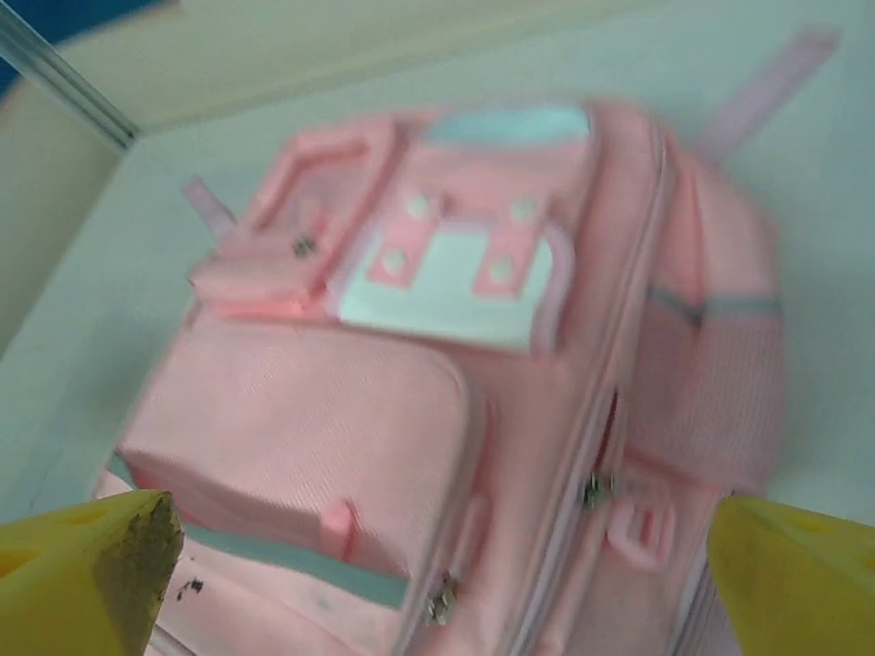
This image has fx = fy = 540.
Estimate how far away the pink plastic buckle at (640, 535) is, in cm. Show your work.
Actual size ≈ 3.0 cm
Endpoints: (636, 566), (647, 487)
Apparent size = √((647 - 636)² + (566 - 487)²) = 80 px
Distance = focal length · actual size / apparent size = 540 · 3.0 / 80 = 20.2 cm
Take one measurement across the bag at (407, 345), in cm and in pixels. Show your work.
Actual size ≈ 32.4 cm
Endpoints: (172, 345), (781, 345)
Apparent size = 781 - 172 = 609 px
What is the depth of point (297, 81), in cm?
66.9
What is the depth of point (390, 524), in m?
0.202
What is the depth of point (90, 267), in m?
0.654
